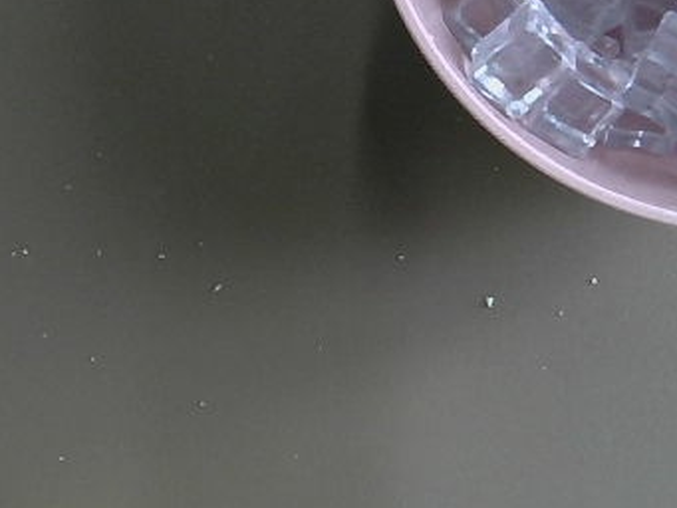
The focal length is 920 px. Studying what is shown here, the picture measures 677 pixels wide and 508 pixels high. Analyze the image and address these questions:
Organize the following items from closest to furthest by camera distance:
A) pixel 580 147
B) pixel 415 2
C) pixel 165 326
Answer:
1. pixel 415 2
2. pixel 580 147
3. pixel 165 326

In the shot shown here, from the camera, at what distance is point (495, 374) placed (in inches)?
13.04

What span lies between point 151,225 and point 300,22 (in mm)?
92

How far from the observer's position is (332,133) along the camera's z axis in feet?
1.098

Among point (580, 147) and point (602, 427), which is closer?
point (580, 147)

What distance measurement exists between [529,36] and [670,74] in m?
0.045

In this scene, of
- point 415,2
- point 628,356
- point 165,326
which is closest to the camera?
point 415,2

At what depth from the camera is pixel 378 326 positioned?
33.6 centimetres

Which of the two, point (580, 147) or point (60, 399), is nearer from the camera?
point (580, 147)

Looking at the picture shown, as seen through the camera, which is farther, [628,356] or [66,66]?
[66,66]

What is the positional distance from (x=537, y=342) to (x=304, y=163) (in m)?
0.107

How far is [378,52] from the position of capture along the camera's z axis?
33.1 centimetres

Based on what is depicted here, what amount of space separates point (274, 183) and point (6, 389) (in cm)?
13.0

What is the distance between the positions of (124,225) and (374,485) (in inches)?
5.28

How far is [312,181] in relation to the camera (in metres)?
0.337

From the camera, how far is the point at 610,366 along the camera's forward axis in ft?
1.068

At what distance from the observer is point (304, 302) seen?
13.35 inches

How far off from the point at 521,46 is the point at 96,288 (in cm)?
18.6

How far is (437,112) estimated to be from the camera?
329 mm

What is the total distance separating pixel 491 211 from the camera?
329mm

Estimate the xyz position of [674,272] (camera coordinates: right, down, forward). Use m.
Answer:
(0.120, 0.007, 0.321)

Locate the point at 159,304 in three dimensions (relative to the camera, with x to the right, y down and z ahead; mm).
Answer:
(-66, 19, 347)

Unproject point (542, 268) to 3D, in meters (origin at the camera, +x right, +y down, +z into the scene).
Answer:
(0.074, 0.005, 0.327)
